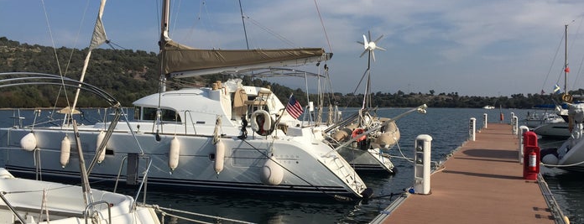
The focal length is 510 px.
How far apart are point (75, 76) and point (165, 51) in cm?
3874

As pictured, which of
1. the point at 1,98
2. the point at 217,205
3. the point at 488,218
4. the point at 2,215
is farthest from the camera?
the point at 1,98

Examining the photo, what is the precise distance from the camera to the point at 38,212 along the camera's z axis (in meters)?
6.31

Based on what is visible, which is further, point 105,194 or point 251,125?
point 251,125

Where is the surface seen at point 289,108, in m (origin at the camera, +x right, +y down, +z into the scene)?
(-0.05, -0.08, 12.52)

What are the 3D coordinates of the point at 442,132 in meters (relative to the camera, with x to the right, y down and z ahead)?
(11.01, 1.53, 37.10)

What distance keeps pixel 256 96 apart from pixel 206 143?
2.97 metres

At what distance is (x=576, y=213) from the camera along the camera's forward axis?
35.8 ft

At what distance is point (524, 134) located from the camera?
44.4ft

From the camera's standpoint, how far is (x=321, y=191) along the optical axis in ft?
37.2

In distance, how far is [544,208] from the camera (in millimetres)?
8888

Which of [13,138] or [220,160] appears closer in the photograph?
[220,160]

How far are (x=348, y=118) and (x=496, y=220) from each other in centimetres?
661

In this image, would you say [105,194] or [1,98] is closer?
[105,194]

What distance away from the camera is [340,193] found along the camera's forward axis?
11323mm

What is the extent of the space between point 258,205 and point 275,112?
11.8 feet

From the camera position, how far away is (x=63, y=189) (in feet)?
22.2

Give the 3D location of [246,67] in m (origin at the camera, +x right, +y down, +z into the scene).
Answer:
(-1.19, -1.15, 13.17)

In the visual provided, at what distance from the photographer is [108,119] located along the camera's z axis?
52.3 ft

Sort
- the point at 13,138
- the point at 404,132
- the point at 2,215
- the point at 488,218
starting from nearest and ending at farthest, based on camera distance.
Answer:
the point at 2,215, the point at 488,218, the point at 13,138, the point at 404,132

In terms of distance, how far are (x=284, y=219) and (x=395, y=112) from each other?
65.0 metres

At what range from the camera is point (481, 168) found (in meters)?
14.2

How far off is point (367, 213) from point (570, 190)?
22.1 feet
